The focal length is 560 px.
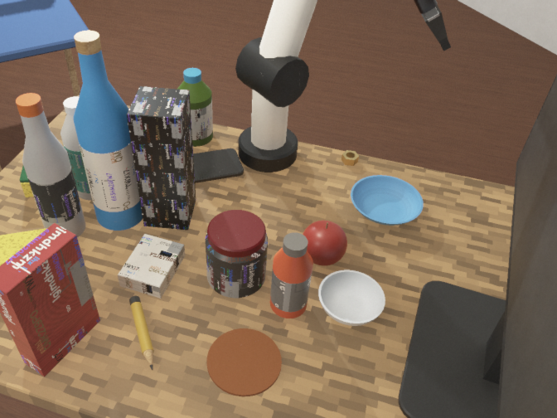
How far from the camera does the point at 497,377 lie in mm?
680

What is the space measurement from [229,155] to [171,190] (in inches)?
8.10

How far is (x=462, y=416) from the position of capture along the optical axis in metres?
0.654

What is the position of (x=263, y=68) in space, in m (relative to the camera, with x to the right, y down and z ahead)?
(-0.022, -0.213, 0.843)

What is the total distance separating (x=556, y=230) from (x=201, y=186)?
1.833ft

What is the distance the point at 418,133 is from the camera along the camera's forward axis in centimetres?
224.4

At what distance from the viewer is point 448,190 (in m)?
0.957

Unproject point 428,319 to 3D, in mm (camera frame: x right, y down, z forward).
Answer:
(199, 147, 749)

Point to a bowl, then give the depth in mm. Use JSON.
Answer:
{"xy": [386, 200], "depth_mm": 924}

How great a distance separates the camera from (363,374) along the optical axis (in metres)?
0.695

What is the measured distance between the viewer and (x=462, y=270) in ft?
2.718

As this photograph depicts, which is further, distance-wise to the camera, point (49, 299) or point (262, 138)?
point (262, 138)

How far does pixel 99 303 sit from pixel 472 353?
0.491 metres

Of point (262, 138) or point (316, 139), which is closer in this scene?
point (262, 138)

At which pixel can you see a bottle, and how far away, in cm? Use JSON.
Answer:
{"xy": [291, 277], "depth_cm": 68.8}

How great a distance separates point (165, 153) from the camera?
0.750 meters

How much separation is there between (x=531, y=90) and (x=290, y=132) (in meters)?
1.918

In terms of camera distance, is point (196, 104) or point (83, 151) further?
point (196, 104)

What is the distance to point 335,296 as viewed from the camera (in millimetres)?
774
